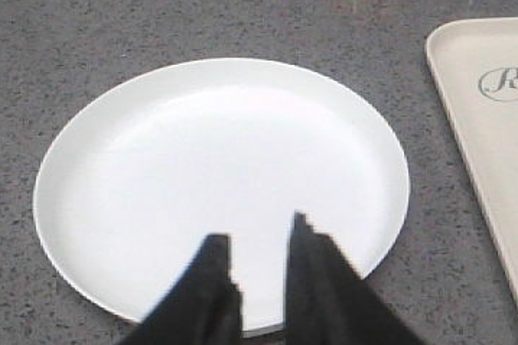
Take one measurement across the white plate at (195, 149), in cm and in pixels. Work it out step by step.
True size ≈ 18.2 cm
Opposite edges: (39, 172), (405, 214)
Size in pixels = √((405 - 39)² + (214 - 172)²) = 368 px
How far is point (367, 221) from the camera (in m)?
0.351
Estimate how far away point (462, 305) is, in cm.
31.7
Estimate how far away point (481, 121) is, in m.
0.406
